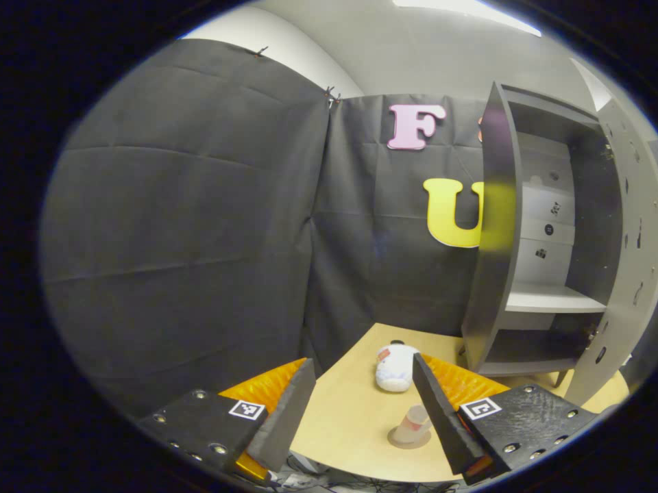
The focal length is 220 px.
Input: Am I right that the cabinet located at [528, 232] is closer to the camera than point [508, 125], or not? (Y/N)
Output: N.
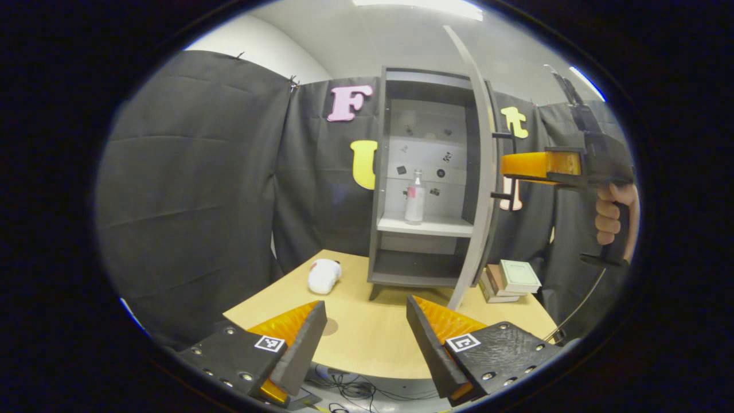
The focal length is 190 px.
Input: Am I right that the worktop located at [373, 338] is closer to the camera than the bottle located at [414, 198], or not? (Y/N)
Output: Y.
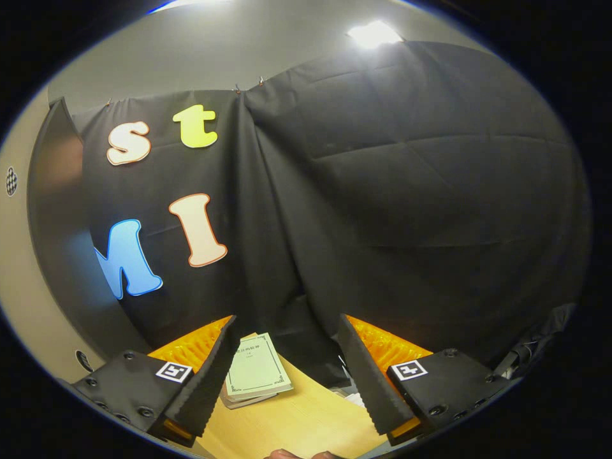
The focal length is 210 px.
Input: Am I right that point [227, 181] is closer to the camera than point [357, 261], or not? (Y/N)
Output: N.
